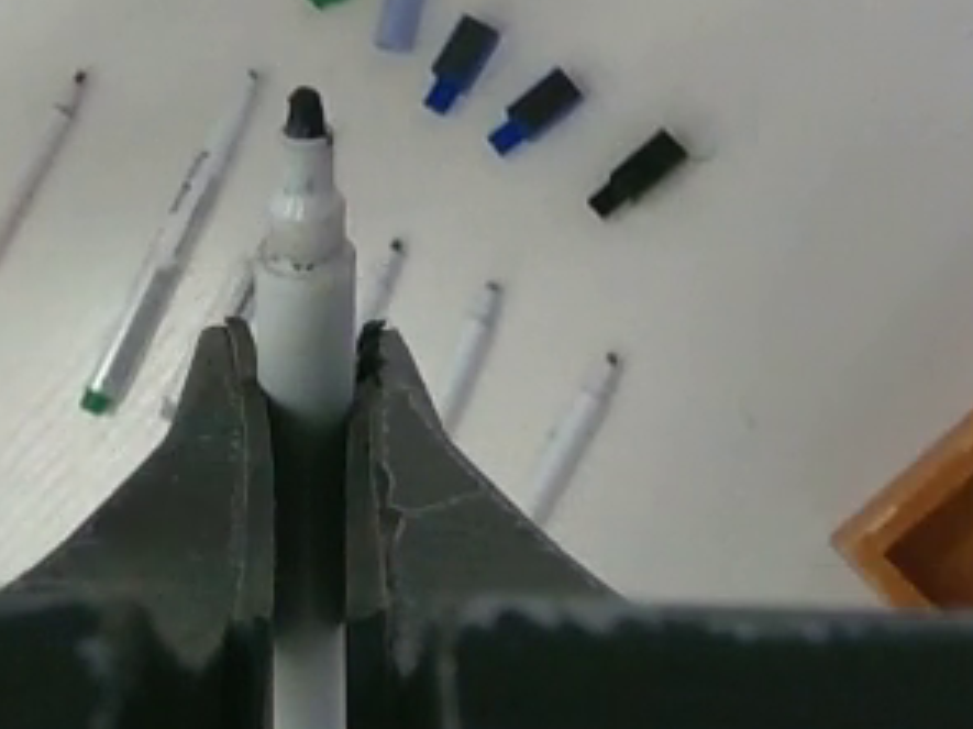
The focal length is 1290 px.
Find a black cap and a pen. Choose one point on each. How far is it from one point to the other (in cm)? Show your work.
Black cap: pixel (661, 156), depth: about 40.6 cm
Pen: pixel (199, 183), depth: about 44.8 cm
Gap across the image: about 15.0 cm
Depth gap = 44.8 - 40.6 = 4.2 cm
Straight-line distance = sqrt(gap across the image^2 + depth gap^2) = sqrt(15.0^2 + 4.2^2) = 15.6 cm
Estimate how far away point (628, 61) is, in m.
0.424
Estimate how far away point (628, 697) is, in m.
0.033
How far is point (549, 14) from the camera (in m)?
0.434
